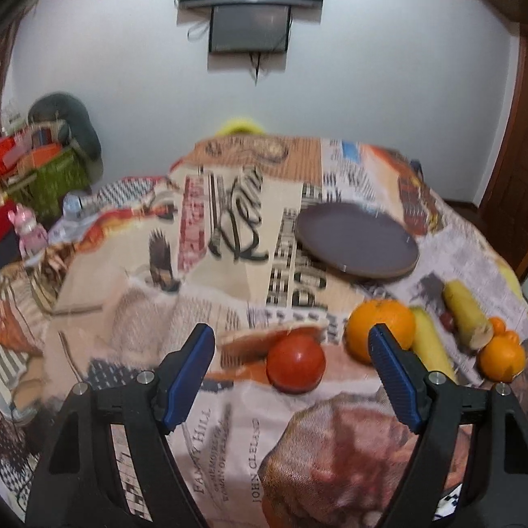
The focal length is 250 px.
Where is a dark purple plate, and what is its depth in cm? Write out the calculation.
Position in the image: (362, 243)
Endpoints: (296, 220), (417, 259)
Apparent size = sqrt((417 - 296)^2 + (259 - 220)^2) = 127 px
Physical size: about 18.8 cm
Distance from the camera = focal length * physical size / apparent size = 250 * 18.8 / 127 = 37.0 cm
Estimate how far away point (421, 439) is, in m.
0.048
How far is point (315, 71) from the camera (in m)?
1.074
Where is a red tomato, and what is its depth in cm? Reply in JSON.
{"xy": [297, 360], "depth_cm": 18.3}
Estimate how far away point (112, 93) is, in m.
0.871
